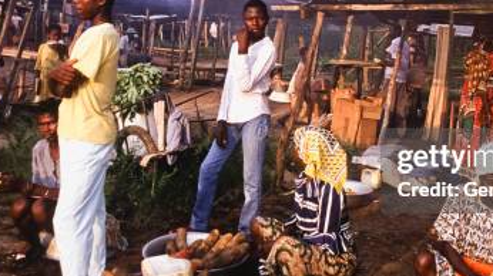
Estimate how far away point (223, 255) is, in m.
4.148
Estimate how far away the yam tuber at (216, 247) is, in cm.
424.6
